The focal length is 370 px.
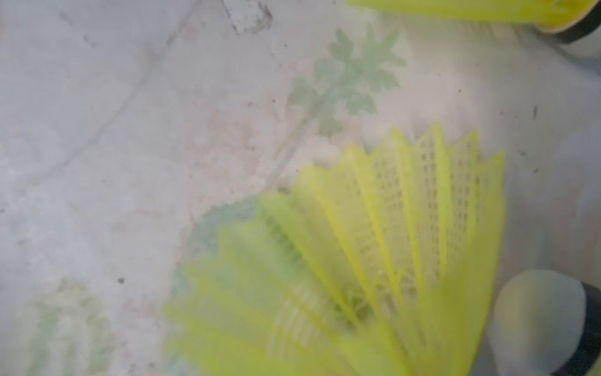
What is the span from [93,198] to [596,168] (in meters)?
0.151

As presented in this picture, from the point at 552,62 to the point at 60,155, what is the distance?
0.473 feet

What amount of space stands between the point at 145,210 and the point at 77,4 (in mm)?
50

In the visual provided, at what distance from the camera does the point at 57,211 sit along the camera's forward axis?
10.9 centimetres

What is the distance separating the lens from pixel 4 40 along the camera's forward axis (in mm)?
110

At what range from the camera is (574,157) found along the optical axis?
10.7 cm

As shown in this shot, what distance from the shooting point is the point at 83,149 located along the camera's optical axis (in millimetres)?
109

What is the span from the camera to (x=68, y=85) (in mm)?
110

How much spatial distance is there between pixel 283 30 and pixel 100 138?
55 millimetres

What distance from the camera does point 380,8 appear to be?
0.356ft

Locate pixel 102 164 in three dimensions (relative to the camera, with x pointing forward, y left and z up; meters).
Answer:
(0.109, 0.049, 0.005)

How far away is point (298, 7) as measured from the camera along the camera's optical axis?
10.9 centimetres

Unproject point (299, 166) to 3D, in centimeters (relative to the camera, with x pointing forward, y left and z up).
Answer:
(10.8, -0.1, 0.5)

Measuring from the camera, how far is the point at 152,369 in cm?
10.7

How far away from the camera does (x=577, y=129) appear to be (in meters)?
0.107

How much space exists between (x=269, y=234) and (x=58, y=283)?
54 mm

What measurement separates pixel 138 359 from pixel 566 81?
15.0cm

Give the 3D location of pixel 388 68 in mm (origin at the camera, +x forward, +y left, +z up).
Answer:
(109, -27, 33)
